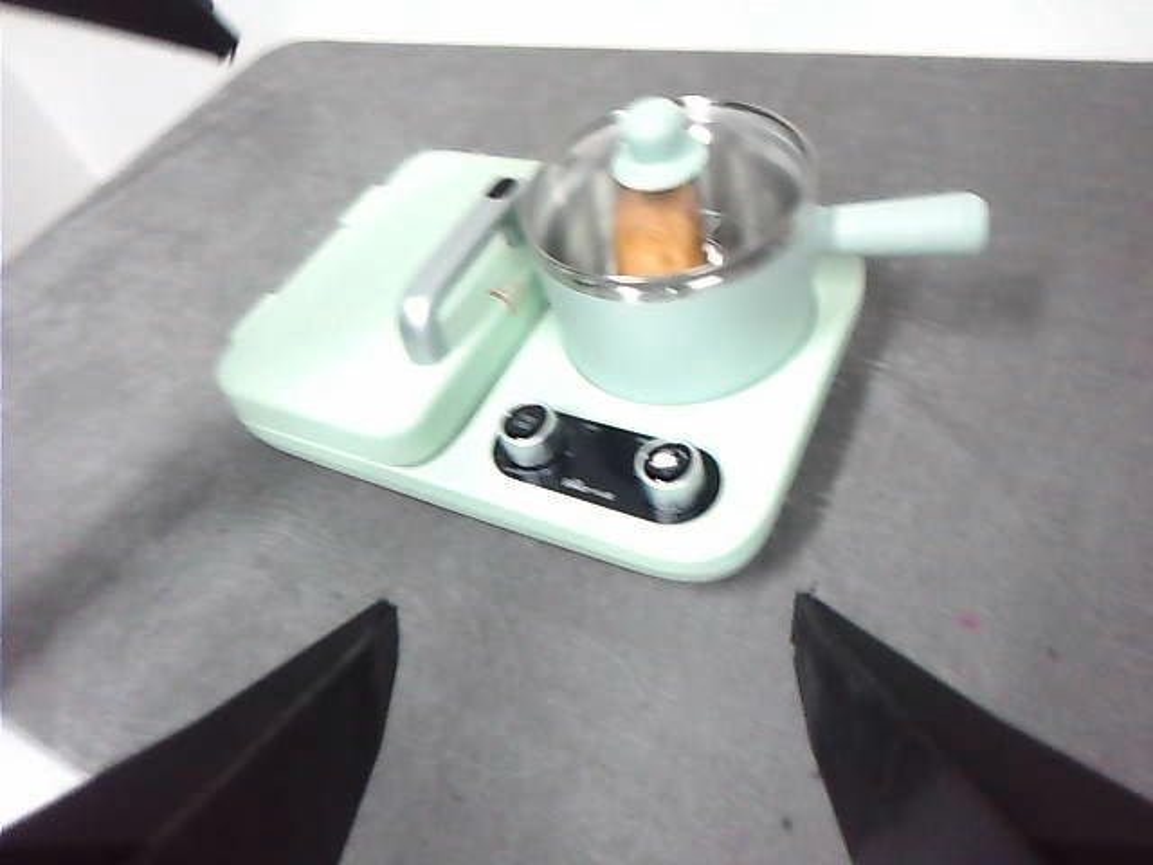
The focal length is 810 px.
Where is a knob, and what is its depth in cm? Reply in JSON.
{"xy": [530, 427], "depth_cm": 43.8}
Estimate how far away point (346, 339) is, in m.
0.50
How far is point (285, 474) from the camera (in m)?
0.56
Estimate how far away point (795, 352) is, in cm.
46.1
